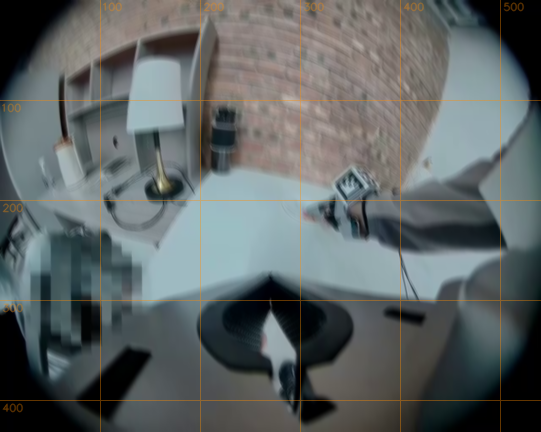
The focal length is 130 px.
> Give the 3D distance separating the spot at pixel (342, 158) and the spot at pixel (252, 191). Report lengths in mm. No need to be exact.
510 mm
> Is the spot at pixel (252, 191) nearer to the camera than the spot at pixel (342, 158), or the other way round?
the spot at pixel (252, 191)
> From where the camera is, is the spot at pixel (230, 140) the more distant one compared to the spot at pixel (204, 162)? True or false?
false
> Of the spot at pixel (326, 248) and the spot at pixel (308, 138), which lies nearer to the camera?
the spot at pixel (326, 248)
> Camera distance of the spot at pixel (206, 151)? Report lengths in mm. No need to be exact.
529 mm
